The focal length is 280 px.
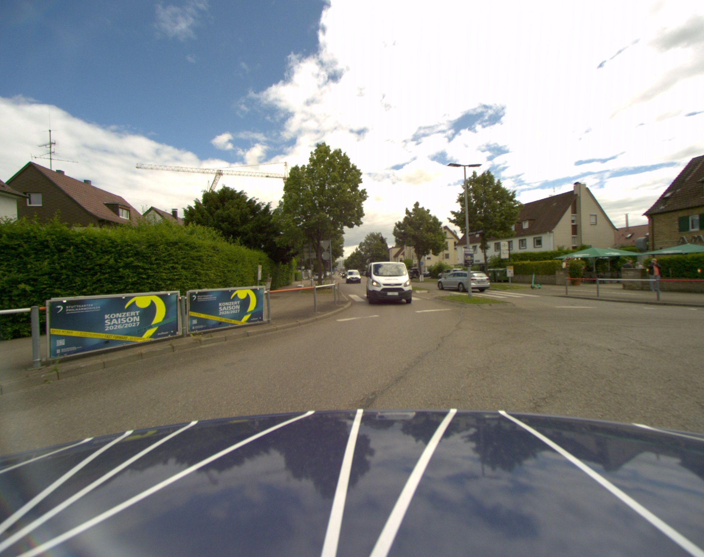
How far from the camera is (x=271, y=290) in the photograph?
21.8 metres

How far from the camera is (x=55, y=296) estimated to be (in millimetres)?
6629

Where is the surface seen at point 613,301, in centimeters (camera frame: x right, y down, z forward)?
(1207, 105, 1233)

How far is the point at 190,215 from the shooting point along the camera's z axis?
790 inches

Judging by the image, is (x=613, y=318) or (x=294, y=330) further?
(x=613, y=318)

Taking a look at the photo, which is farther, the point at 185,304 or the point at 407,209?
the point at 407,209

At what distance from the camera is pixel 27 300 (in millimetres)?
6440

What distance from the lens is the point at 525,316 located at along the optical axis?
9.15 metres

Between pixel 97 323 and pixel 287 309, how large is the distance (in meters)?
6.55

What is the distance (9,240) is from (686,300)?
23.2m

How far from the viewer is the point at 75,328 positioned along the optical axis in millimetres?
4717

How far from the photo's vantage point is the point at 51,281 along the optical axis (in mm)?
6701

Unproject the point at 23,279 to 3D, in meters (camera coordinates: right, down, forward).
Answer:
(-7.32, 0.01, 6.42)

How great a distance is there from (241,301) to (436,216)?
35322 mm

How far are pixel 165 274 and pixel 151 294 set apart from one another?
68 centimetres

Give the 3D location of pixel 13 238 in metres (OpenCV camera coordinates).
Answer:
(-7.49, -0.89, 6.36)

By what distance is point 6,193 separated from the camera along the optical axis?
1538cm

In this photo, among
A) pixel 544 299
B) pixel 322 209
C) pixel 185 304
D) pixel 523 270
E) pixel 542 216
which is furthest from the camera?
pixel 542 216

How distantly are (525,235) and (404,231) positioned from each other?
55.9 ft

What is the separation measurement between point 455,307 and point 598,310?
536 centimetres

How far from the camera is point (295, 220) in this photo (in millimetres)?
18917

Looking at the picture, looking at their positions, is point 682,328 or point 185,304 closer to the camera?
point 185,304

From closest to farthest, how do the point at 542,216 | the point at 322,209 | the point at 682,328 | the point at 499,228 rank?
the point at 682,328 < the point at 322,209 < the point at 499,228 < the point at 542,216
